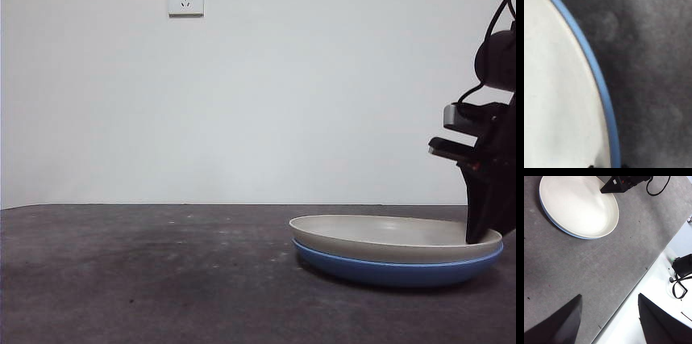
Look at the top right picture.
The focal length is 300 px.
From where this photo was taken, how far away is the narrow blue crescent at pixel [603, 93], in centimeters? The depth is 11.7 cm.
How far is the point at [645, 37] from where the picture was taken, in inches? It's about 5.6 in away.
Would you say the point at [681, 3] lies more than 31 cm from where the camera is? no
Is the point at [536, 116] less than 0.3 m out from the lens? yes
